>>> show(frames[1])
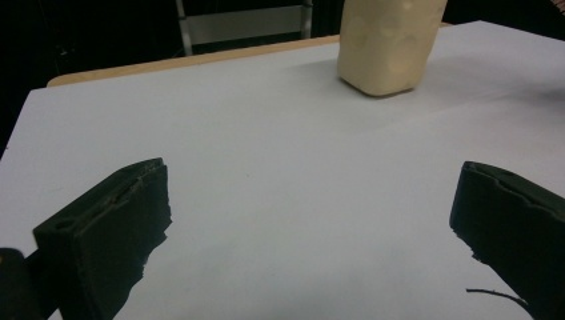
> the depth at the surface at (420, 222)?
About 19.3 centimeters.
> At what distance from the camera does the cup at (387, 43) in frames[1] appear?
About 28.6 centimeters.
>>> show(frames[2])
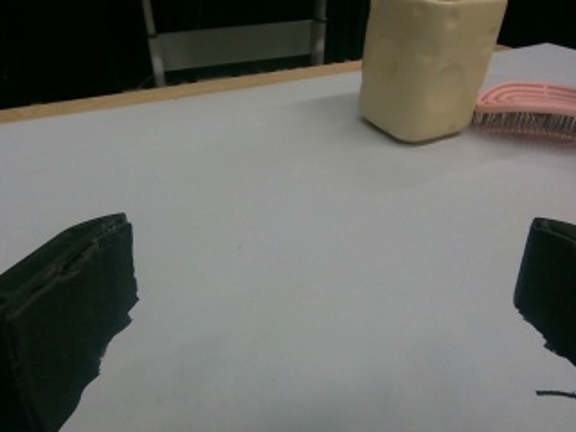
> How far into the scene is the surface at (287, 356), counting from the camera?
About 17.4 centimeters.
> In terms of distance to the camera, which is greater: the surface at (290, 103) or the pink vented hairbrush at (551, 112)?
The surface at (290, 103).
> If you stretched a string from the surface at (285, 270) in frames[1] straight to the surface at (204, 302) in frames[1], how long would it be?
About 4.7 centimeters.
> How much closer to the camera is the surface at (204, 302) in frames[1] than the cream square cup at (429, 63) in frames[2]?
13.8 centimeters.
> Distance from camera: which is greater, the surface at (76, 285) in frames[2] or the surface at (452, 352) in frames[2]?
The surface at (452, 352) in frames[2].
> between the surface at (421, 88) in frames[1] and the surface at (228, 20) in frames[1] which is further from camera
The surface at (228, 20) in frames[1].
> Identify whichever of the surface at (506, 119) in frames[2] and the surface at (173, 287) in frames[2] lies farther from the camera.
The surface at (506, 119) in frames[2].
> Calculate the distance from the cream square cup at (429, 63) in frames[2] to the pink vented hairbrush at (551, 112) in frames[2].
About 12.8 centimeters.
